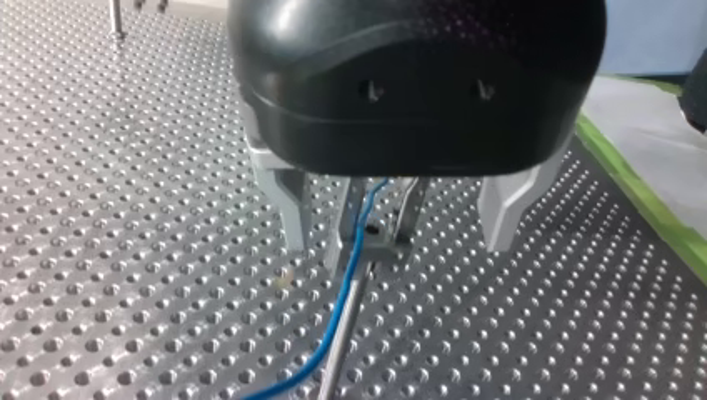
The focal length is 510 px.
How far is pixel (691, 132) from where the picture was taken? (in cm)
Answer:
75.2 centimetres.
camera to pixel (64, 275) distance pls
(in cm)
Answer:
30.6 centimetres.
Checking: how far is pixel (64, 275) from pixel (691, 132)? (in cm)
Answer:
81.9 centimetres.
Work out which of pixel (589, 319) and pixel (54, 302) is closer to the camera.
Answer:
Pixel (54, 302).
